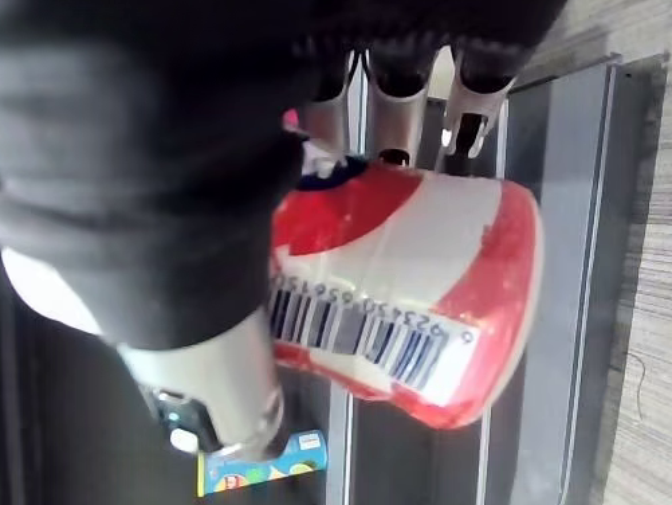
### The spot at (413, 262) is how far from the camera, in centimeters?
About 9.5 centimeters.

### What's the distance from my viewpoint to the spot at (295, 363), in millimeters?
About 101 millimeters from the camera.

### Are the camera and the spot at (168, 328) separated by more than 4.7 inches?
no

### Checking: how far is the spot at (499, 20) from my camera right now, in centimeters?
Roughly 6.8 centimeters from the viewpoint.

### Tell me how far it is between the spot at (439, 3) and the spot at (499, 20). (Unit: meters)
My estimate is 0.013 meters.

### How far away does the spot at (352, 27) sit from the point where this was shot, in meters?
Somewhere near 0.061 meters.

